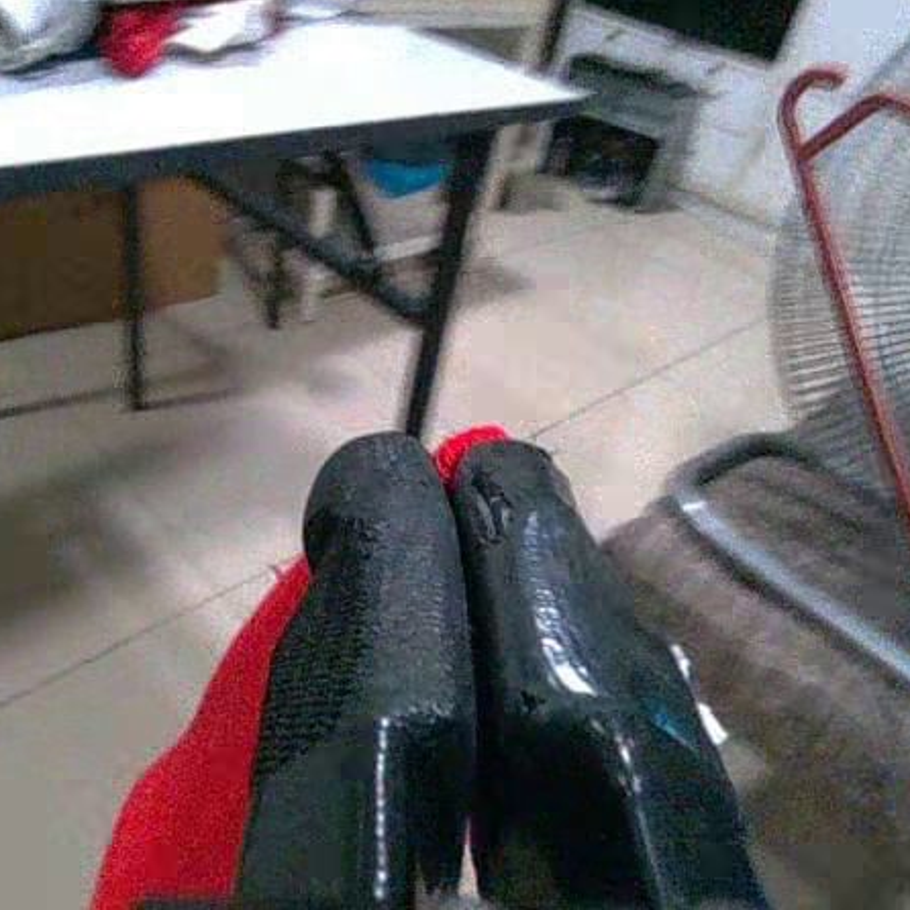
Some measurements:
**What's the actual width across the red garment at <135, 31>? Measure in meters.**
0.040 m or so.

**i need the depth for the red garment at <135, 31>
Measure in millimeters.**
Depth: 517 mm.

